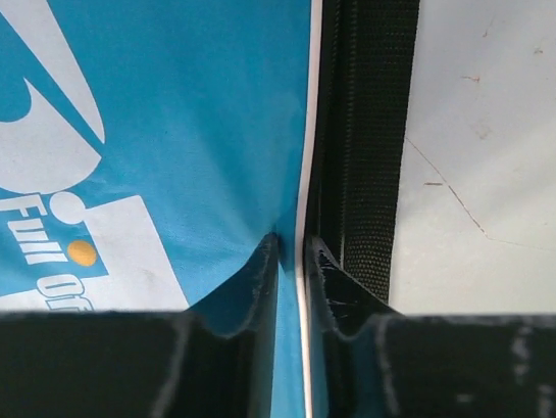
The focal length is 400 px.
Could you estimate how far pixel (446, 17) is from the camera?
11.8 cm
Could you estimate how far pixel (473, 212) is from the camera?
14.4 cm
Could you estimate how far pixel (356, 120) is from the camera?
13.0 cm
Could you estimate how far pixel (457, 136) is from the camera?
13.3 cm
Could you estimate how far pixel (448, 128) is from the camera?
13.3 cm
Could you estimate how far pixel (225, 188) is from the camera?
14.4 cm
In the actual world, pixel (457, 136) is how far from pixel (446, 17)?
3.8 cm
